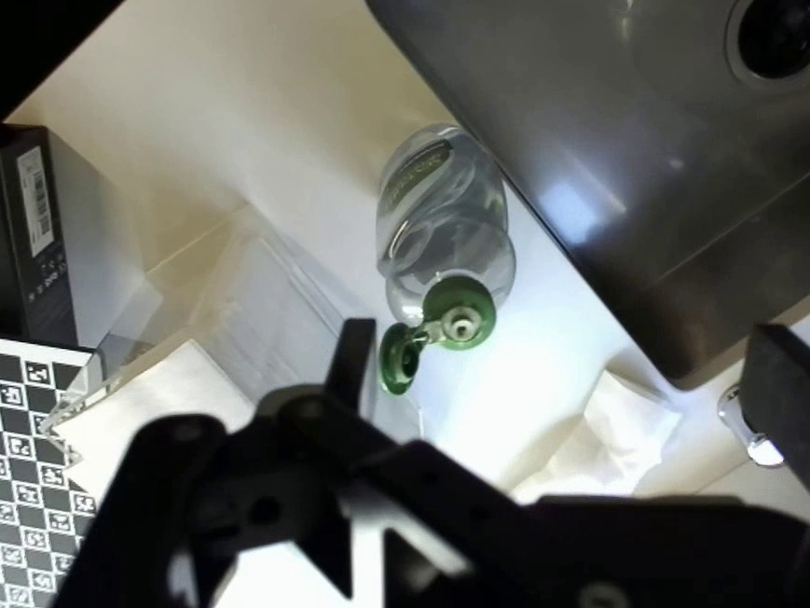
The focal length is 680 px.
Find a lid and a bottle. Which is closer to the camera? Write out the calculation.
Lid: at (456, 326), depth ≈ 27.4 cm
Bottle: at (447, 256), depth ≈ 30.5 cm
Depths: 27.4 < 30.5
Answer: lid
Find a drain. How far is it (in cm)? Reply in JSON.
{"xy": [791, 12], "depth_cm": 63.1}
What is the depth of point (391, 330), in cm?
26.9
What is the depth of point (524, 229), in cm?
50.4
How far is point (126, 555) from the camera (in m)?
0.082
